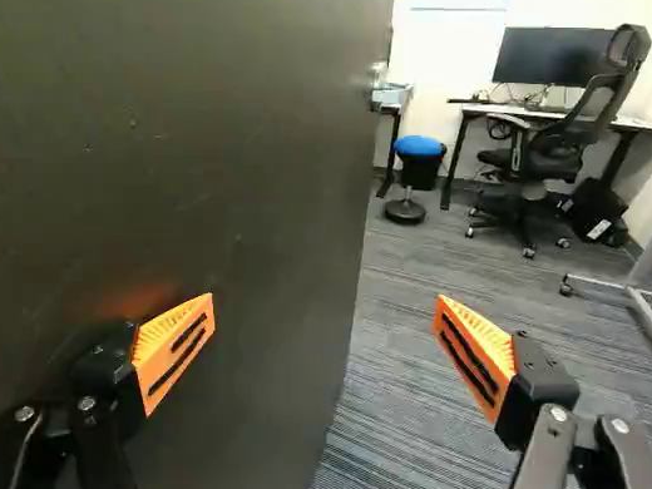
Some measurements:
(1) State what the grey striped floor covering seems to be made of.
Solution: Carpet, likely textile fibre
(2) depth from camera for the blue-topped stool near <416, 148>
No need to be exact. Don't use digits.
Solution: Six feet
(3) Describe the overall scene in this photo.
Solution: A gripper with two orange, ribbed fingers is held open in an office-like room. A large dark panel fills the left side, while a desk with a screen, a black wheeled chair and a small stool with a blue seat stand in the background. The floor is covered in grey striped carpet.
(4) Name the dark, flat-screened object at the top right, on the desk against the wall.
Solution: It is a black computer monitor.
